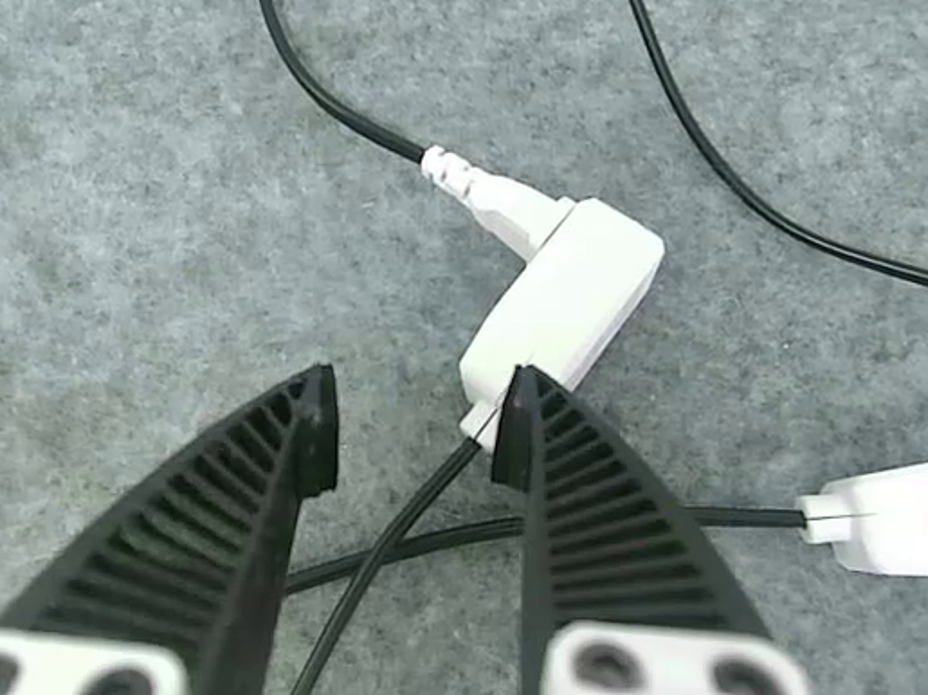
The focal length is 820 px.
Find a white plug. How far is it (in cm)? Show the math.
Pixel: (891, 523)
Opposite edges: (881, 472), (881, 573)
Size in pixels = 573 - 472 = 101 px
Physical size ≈ 1.9 cm
Distance = focal length × physical size / size in pixels = 820 × 1.9 / 101 = 15.4 cm
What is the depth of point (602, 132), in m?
0.209
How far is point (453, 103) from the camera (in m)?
0.211
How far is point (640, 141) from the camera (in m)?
0.208
